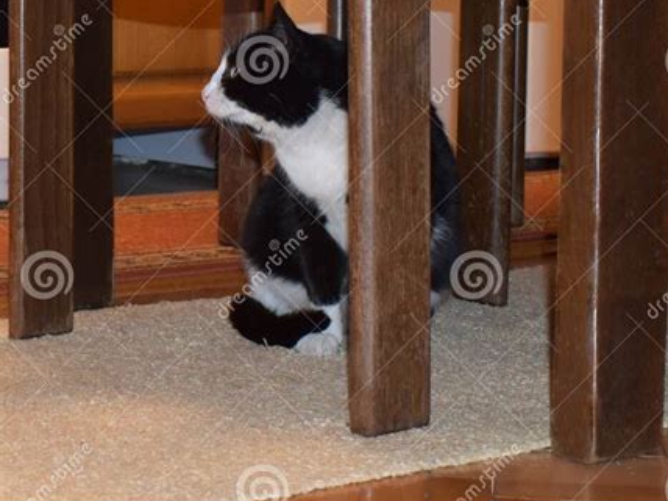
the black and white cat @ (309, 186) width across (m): 0.18
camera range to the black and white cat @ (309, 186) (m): 1.90
